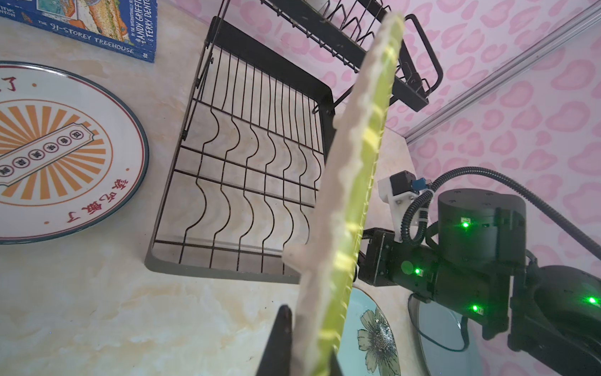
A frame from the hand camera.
With the sunburst plate at 38,155 as zero, what's the depth of the dish rack at 253,176? (in cm) Digits only.
15.6
How far from the camera would you say pixel 165,49 is? (in cm) Digits only.
41.3
Which one is closer up, pixel 122,18 or pixel 430,24?
pixel 122,18
